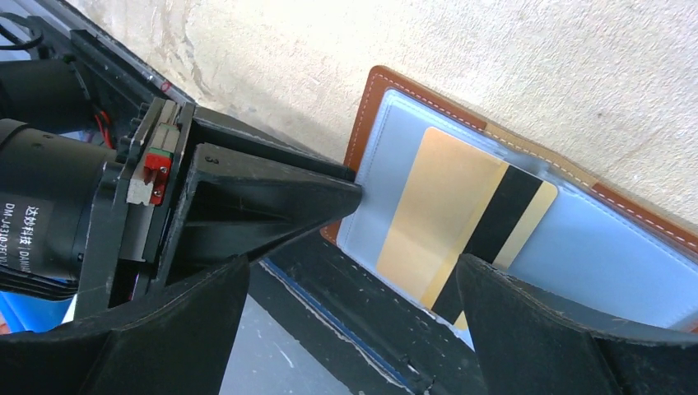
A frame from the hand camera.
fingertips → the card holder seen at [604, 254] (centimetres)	9.5
